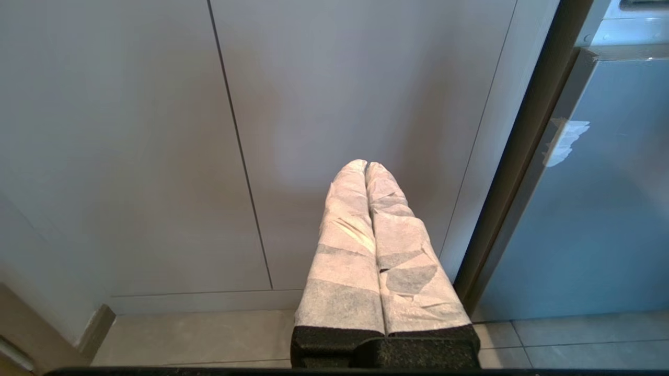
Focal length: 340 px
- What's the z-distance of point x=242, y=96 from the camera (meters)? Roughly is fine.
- Around 0.58 m.
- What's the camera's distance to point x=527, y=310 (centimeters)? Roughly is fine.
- Around 97 cm.
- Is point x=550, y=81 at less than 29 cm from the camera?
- No.
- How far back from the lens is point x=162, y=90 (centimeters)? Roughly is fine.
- Around 56 cm.
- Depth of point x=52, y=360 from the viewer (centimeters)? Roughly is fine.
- Around 80 cm.
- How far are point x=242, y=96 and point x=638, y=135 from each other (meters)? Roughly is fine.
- Around 0.69 m.
